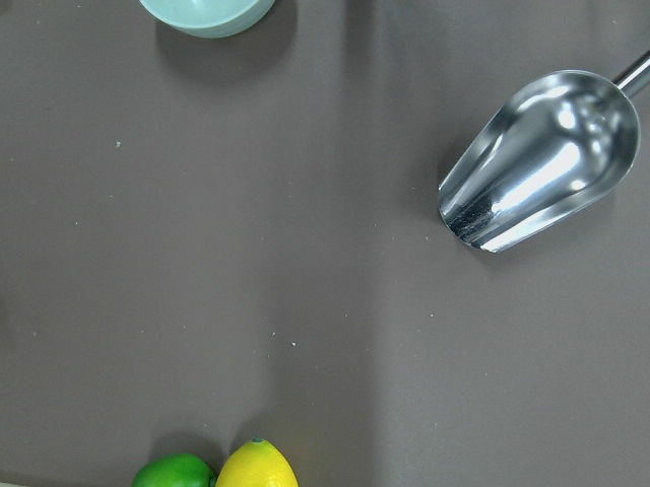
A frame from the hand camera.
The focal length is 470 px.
<question>How far apart, point to point, are point 19,374 and point 404,66 in centimetres? A rough figure will do. Leave out the unit.</question>
<answer>45</answer>
<question>How far apart, point to point, are point 550,336 and point 636,172 in centimetres? A rough figure will do. Leave out the unit.</question>
<answer>14</answer>
<question>How far apart, point to point, are point 123,209 and point 623,278 in centimetres? A rough figure will do. Leave out the unit.</question>
<answer>43</answer>
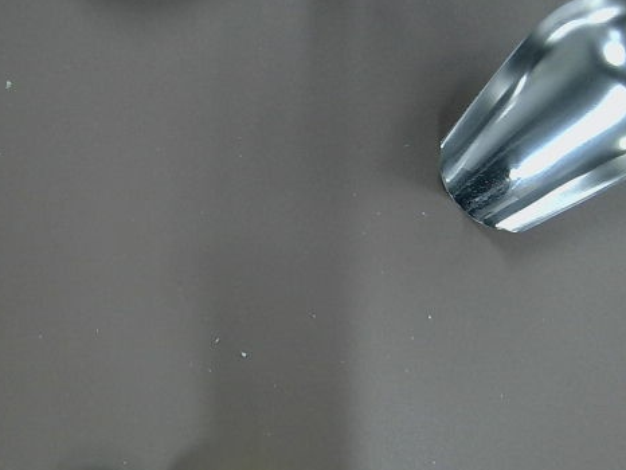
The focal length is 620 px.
<question>How far apart, point to point, are point 188,455 and point 78,375 in centimetres? A rough figure will do. Leave out the unit.</question>
<answer>9</answer>
<question>How far apart, point to point, are point 272,89 and point 55,429 in centimetres? A rough figure will do. Leave out the unit.</question>
<answer>27</answer>
<question>How far apart, point to point, are point 329,266 and point 100,39 in centimetres? A rough figure will do. Leave out the unit.</question>
<answer>22</answer>
